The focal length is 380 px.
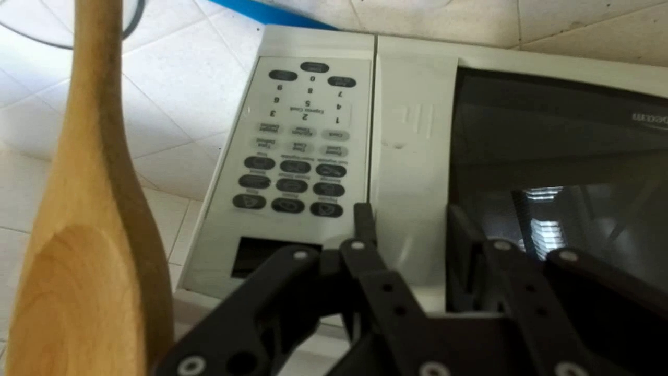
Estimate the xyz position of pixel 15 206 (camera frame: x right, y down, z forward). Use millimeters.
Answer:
(-360, 19, 429)

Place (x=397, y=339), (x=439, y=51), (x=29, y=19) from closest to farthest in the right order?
(x=397, y=339), (x=439, y=51), (x=29, y=19)

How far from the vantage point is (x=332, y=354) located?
0.15 metres

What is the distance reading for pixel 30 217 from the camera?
42.9 centimetres

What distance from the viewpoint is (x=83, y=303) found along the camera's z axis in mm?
115

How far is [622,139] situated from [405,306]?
220 mm

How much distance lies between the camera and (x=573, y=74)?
0.26 meters

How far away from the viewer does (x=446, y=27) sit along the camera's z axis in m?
0.29

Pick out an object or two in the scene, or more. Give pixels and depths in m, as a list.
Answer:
- wooden spoon (94, 272): 0.114 m
- microwave door (412, 120): 0.223 m
- keypad panel (308, 152): 0.209 m

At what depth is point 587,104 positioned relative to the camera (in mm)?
245

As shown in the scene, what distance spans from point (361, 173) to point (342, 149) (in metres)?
0.02

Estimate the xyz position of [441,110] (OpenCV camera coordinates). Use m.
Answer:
(0.063, -0.047, 0.229)

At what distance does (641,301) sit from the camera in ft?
0.32

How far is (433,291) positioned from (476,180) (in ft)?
0.26

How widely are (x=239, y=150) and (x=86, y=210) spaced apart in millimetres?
96

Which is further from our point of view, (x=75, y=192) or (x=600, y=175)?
(x=600, y=175)

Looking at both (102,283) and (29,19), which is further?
(29,19)

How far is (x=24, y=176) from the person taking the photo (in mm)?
451
